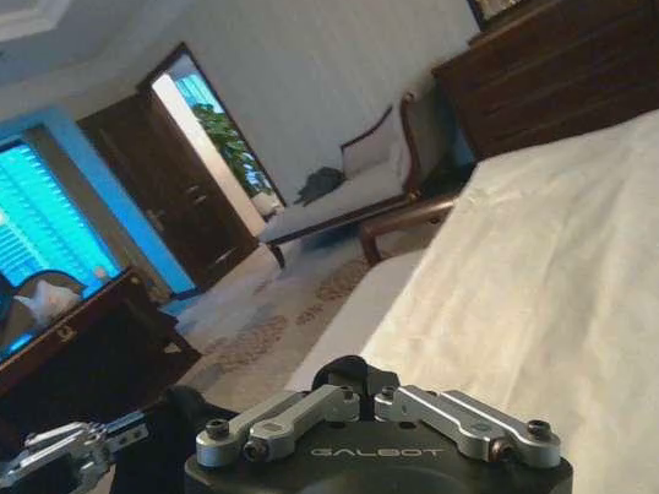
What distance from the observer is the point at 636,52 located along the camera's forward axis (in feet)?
7.83

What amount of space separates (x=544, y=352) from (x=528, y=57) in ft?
7.87

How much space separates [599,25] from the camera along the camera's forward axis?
2.40 m

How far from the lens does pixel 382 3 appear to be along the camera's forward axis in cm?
333.2

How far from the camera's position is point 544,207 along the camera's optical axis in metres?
1.10

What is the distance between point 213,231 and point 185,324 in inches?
46.22

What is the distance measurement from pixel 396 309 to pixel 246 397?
5.482ft

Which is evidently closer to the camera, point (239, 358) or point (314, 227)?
point (239, 358)

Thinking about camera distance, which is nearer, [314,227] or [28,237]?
[314,227]

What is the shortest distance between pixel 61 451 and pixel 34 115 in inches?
198.81

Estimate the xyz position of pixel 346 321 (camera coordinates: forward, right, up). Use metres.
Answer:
(1.618, 0.056, -0.255)

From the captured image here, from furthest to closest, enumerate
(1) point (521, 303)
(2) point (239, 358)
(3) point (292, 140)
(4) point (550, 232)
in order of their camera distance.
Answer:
(3) point (292, 140)
(2) point (239, 358)
(4) point (550, 232)
(1) point (521, 303)

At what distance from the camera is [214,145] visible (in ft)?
18.63

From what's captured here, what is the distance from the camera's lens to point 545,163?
132.9 cm

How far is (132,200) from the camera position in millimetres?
4707

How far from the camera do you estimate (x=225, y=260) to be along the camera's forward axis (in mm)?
5232

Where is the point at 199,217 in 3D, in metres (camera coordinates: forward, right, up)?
(5.108, -1.375, 0.303)

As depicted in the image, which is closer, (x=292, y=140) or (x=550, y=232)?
(x=550, y=232)

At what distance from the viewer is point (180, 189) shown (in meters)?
5.03

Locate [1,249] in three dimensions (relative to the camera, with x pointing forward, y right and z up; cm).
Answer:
(446.9, -304.2, -2.6)

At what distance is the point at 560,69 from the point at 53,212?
15.005 ft

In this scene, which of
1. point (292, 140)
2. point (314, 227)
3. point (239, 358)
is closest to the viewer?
point (239, 358)

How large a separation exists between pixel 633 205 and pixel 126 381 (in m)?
3.21
